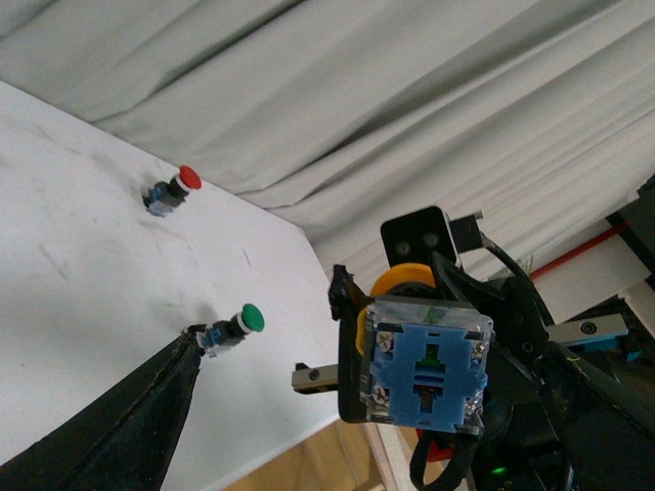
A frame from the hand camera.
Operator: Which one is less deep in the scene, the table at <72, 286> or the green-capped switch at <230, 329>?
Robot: the table
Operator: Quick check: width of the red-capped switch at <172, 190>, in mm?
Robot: 37 millimetres
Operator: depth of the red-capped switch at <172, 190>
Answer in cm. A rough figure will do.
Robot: 55 centimetres
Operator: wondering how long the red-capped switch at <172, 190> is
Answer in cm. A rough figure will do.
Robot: 8 centimetres
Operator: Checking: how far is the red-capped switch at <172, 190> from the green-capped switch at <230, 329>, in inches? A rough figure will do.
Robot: 8 inches
